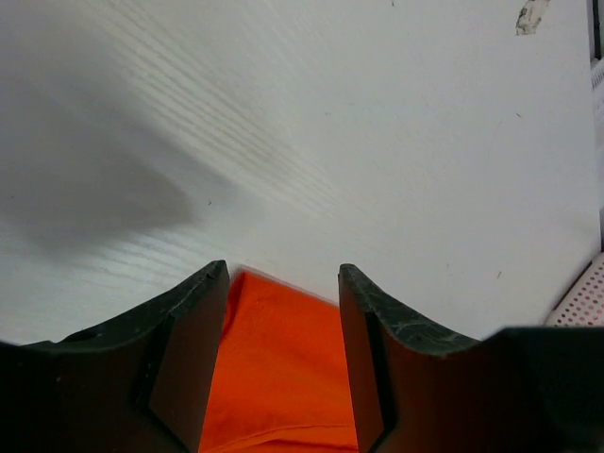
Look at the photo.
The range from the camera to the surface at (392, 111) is 0.198 metres.
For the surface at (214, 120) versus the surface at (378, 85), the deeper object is the surface at (378, 85).
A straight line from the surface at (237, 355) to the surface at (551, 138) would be 0.321 metres long.
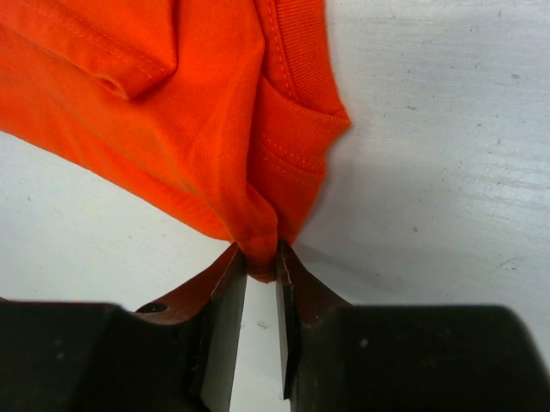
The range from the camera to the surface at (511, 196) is 0.111 metres.
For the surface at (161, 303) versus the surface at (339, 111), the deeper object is the surface at (339, 111).
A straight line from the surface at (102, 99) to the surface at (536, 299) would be 0.189 metres long.
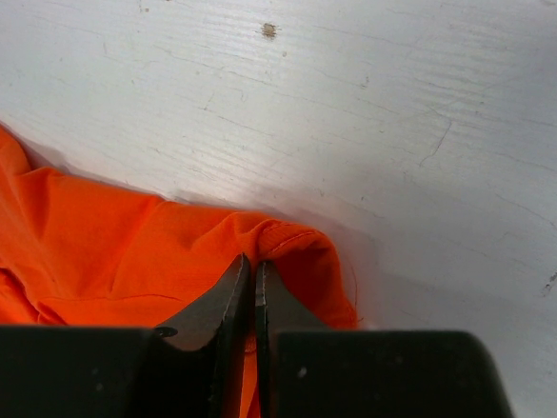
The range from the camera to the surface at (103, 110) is 0.208 metres.
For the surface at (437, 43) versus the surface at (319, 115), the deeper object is the surface at (319, 115).
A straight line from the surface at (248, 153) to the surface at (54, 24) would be 0.150 metres long.
